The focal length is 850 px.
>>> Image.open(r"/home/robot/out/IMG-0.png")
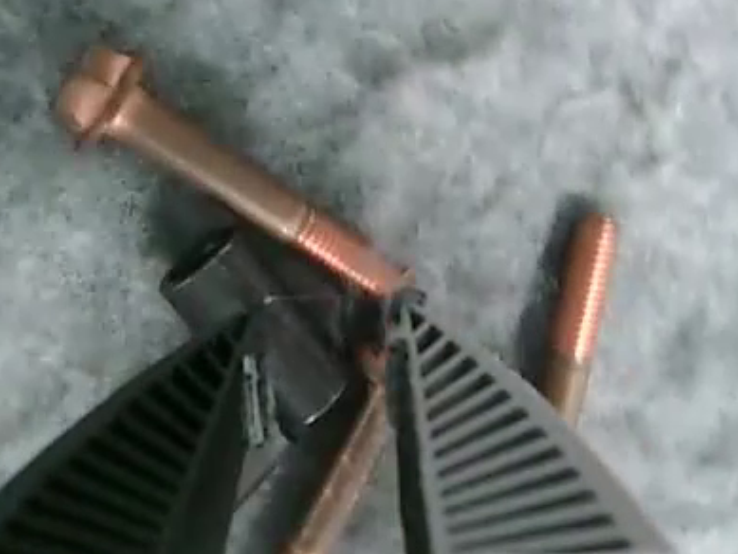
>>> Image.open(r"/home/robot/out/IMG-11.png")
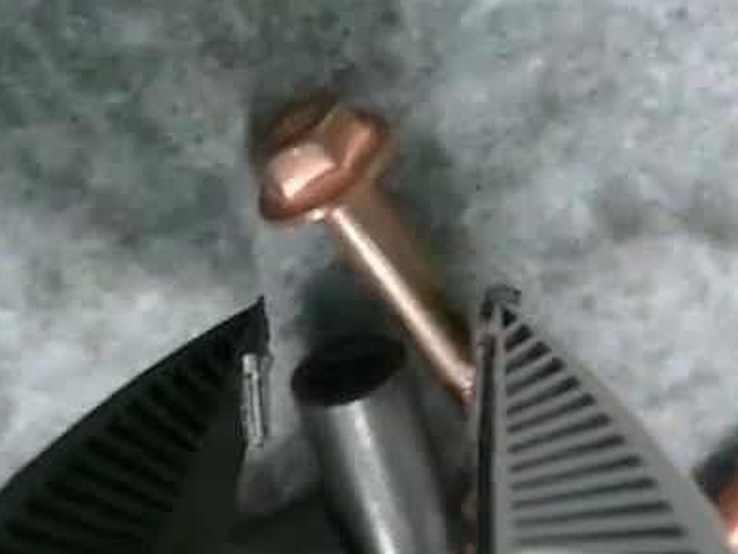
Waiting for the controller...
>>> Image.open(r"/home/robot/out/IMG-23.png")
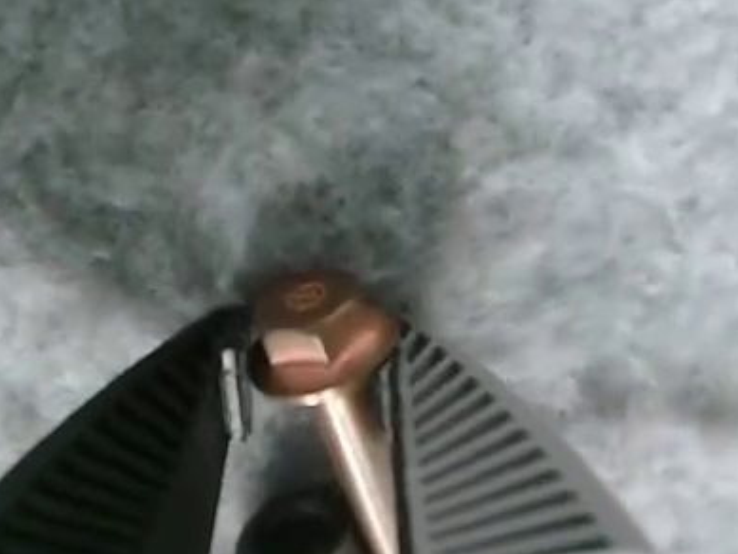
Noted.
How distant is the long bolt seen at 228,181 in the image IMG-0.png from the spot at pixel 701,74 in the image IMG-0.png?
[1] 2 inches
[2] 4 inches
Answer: 2
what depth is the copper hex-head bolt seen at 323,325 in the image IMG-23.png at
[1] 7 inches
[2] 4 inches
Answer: 2
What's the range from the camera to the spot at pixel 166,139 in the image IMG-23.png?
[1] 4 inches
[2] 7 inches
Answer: 1
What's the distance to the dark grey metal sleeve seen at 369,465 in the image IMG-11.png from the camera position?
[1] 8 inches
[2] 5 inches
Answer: 2
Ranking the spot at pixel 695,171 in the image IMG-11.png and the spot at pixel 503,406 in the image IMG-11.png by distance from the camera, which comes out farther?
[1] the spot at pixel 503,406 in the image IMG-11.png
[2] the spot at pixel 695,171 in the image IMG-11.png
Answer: 2
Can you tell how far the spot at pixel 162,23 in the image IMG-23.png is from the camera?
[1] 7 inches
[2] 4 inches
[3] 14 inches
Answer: 2
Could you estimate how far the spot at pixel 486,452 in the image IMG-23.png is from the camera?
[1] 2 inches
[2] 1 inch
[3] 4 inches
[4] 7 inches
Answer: 3
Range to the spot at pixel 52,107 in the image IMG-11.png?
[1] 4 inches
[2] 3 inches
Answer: 1
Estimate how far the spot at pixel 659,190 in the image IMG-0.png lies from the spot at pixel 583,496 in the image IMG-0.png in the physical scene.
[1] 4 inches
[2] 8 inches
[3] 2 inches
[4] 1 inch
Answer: 1
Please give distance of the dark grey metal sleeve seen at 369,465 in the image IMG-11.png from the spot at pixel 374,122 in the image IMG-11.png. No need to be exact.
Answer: 2 inches
